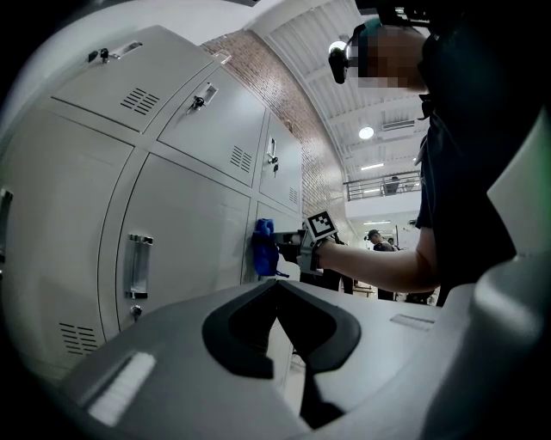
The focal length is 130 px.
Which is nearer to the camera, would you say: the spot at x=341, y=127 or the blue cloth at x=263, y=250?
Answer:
The blue cloth at x=263, y=250
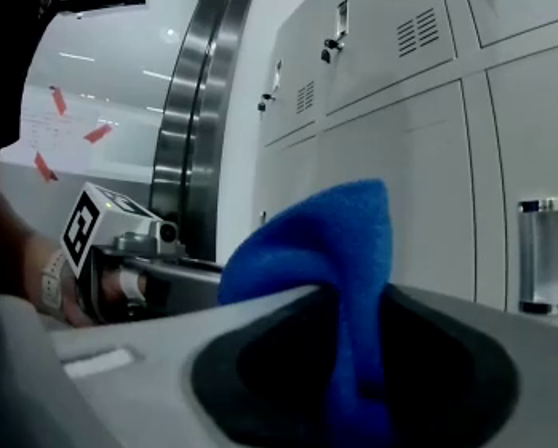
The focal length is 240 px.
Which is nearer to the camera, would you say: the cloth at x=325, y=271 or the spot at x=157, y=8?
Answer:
The cloth at x=325, y=271
